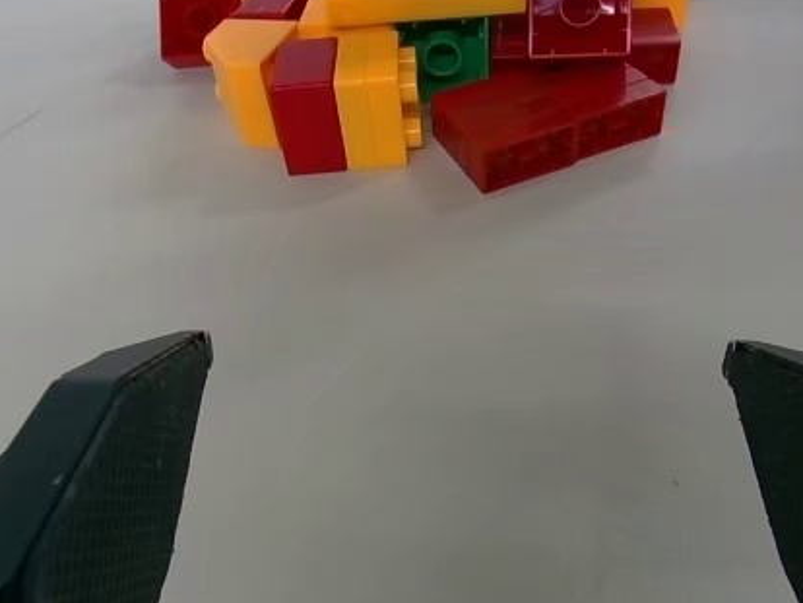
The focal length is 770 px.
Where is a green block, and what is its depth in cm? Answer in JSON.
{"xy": [450, 49], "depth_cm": 23.5}
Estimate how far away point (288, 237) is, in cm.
22.2
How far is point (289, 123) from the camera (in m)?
0.224
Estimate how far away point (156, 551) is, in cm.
8.1
